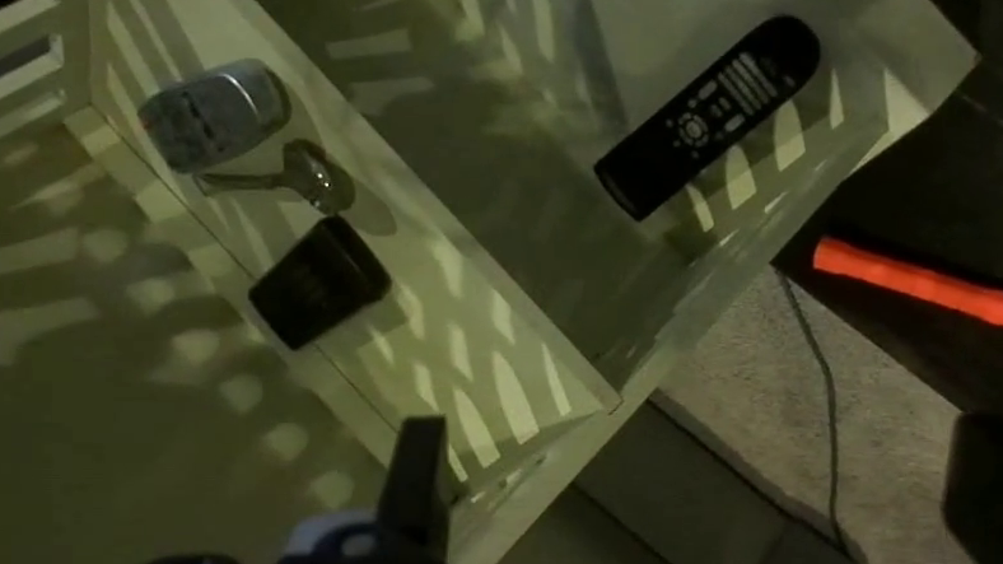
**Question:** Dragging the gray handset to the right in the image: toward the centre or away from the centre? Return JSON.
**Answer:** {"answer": "toward the centre"}

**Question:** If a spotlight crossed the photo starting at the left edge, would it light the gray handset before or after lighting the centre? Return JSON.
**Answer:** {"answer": "before"}

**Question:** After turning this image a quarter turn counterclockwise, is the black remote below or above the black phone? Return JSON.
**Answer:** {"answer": "above"}

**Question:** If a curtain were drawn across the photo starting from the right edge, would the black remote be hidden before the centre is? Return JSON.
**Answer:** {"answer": "yes"}

